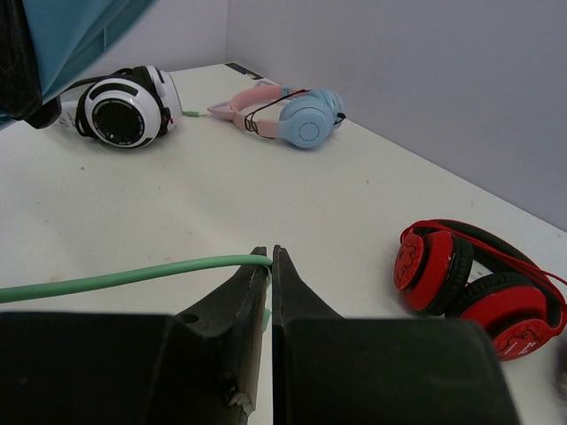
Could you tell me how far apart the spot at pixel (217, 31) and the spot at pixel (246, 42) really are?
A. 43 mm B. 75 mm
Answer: B. 75 mm
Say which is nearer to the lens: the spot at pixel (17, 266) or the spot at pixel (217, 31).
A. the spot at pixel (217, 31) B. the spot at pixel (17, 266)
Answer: B. the spot at pixel (17, 266)
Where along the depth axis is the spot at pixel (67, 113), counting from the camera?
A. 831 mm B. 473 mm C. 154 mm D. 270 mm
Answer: B. 473 mm
